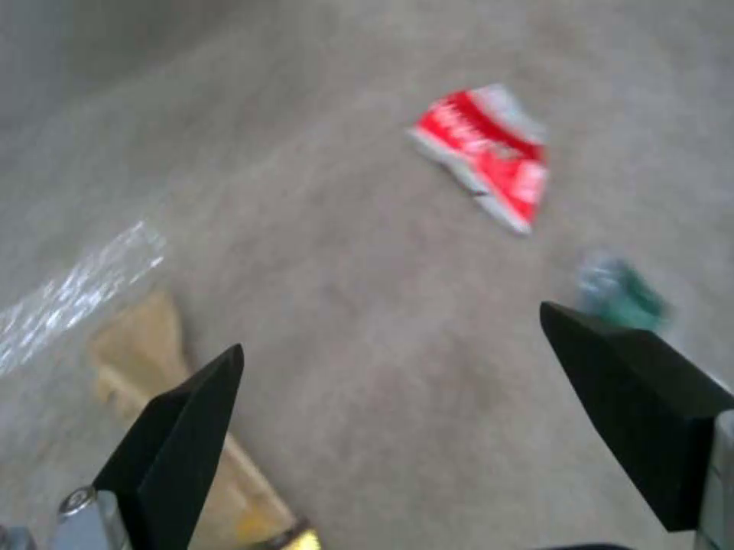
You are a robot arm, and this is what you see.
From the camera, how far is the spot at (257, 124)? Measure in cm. About 44.5 centimetres
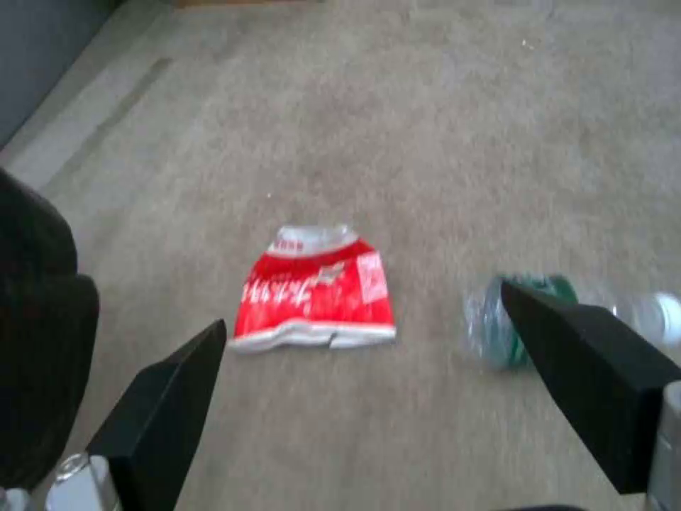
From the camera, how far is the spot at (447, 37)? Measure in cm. About 64.0 centimetres
